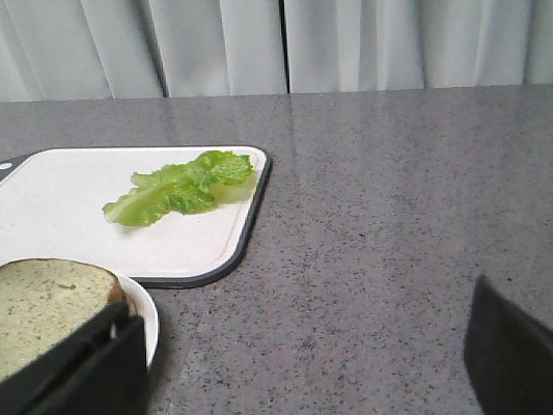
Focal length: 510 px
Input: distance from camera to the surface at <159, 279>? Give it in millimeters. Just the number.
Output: 428
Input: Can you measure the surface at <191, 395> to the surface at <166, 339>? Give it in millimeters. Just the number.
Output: 55
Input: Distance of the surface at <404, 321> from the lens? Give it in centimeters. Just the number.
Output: 37.2
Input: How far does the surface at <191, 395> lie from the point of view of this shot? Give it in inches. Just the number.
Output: 13.3
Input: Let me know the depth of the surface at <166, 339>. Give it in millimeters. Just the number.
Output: 381
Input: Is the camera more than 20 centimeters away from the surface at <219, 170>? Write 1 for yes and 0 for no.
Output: 1
